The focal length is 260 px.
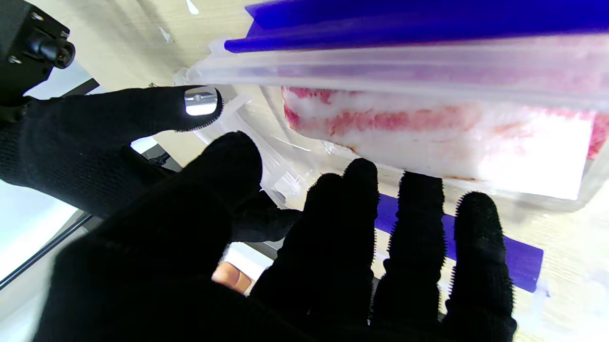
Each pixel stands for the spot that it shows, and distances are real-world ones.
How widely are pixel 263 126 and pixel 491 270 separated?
0.214m

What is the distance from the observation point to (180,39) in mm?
240

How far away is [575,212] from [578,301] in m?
0.120

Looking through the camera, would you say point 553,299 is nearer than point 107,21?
Yes

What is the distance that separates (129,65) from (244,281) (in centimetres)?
47.6

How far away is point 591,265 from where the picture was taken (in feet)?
0.553

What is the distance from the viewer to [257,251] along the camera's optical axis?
0.590m

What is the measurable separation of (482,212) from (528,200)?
2.65 inches

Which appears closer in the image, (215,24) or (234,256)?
(215,24)

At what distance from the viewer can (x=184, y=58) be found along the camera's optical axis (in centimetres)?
25.9

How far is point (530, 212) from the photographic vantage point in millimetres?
160

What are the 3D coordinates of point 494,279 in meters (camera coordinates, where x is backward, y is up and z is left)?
(-0.103, -0.042, -0.074)

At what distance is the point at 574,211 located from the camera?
0.143 metres

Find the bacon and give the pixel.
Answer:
(428, 128)

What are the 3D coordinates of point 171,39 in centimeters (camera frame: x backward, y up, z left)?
(-24.8, 12.9, 13.3)

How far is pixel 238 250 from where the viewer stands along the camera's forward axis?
0.608 metres

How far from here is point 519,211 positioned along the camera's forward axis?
164mm
